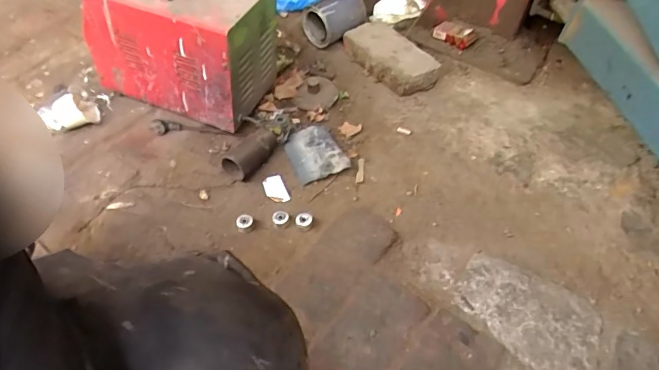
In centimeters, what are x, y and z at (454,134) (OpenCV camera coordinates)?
(26.8, -10.7, 94.1)

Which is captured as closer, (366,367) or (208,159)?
(366,367)

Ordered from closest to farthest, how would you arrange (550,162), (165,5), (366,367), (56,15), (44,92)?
(366,367) < (165,5) < (550,162) < (44,92) < (56,15)

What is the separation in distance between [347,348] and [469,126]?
0.538 metres

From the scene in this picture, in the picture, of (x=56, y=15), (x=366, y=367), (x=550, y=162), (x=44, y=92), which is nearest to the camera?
(x=366, y=367)

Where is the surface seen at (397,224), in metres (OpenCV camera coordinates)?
(0.132, 0.077, 0.851)

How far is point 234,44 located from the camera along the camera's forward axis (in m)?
0.785

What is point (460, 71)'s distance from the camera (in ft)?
3.437

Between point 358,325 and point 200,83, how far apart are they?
0.554 meters

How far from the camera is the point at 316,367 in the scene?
671mm

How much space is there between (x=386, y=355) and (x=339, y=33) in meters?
0.856

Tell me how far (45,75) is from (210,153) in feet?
1.596

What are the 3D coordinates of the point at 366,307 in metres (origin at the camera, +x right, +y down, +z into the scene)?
(0.061, 0.202, 0.721)

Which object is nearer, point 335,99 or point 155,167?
point 155,167

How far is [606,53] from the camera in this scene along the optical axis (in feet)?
2.549

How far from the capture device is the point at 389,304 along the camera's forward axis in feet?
2.382

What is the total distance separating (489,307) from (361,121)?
0.510 meters

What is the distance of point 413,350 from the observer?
0.680 m

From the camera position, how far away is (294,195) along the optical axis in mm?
883

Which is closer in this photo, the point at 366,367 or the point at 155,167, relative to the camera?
the point at 366,367

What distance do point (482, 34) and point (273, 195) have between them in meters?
0.660

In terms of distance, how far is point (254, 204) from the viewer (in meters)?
0.861

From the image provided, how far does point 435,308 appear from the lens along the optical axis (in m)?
0.726
